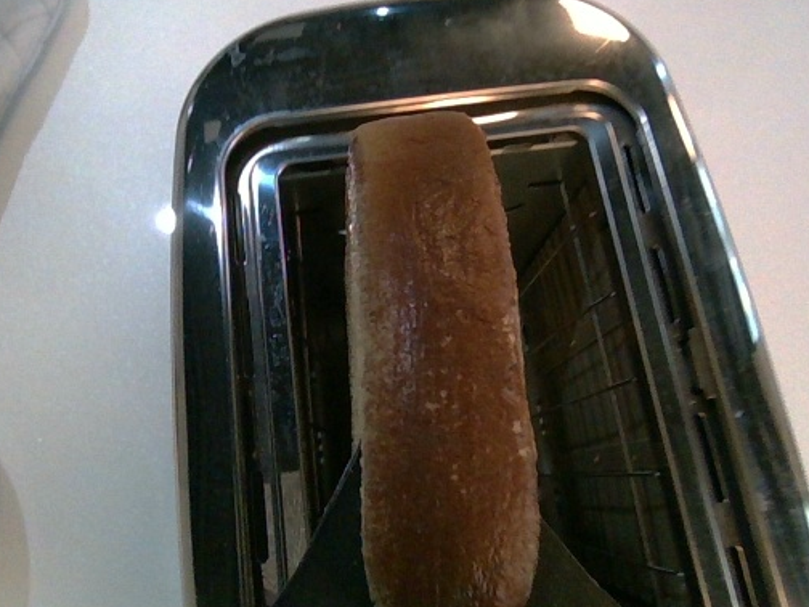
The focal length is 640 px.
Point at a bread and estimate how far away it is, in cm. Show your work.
Pixel: (435, 381)
Edge pixels: (352, 400), (525, 385)
Size in pixels = sqrt((525 - 352)^2 + (400 - 385)^2) = 174 px
Actual size ≈ 1.9 cm
Distance from the camera = focal length * actual size / size in pixels = 640 * 1.9 / 174 = 7.0 cm
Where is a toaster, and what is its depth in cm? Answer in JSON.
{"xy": [207, 381], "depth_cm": 16.2}
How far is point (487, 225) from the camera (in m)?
0.07
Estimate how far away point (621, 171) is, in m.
0.18
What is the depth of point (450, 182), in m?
0.08
